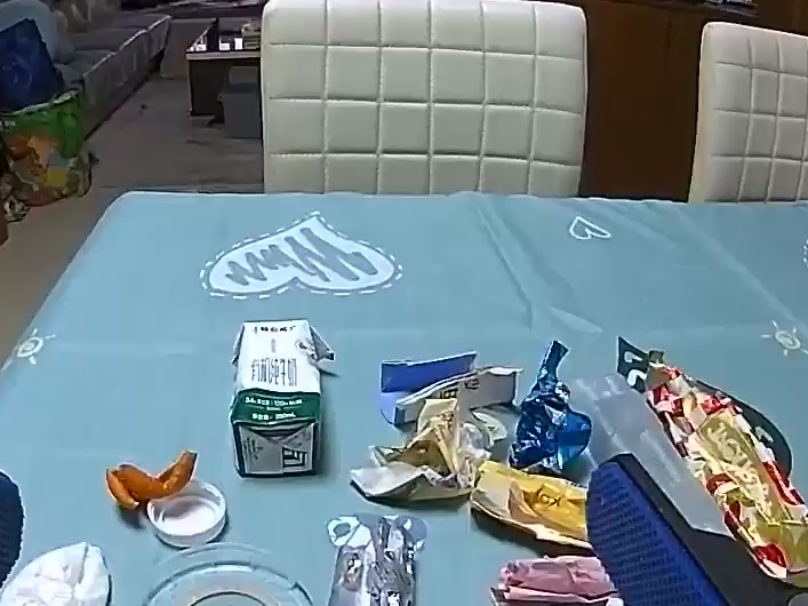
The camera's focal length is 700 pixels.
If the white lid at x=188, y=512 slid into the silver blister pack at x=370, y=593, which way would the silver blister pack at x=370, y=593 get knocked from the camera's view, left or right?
right
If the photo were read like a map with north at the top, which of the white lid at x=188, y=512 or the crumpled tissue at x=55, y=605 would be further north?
the white lid
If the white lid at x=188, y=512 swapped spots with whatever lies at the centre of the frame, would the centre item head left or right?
left
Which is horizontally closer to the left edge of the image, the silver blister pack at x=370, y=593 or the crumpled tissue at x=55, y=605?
the crumpled tissue
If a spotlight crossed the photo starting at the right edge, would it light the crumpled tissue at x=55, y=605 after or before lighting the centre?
after
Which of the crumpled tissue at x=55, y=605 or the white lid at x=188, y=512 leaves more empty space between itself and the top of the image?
the crumpled tissue
